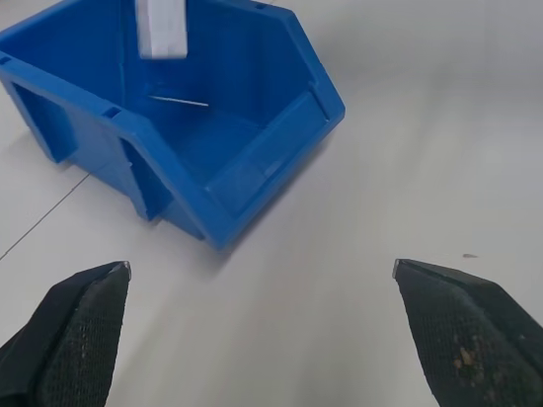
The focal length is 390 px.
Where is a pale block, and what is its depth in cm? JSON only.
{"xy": [159, 27], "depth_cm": 17.7}
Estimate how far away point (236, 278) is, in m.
0.208
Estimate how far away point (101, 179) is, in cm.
26.0
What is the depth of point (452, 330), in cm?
7.7
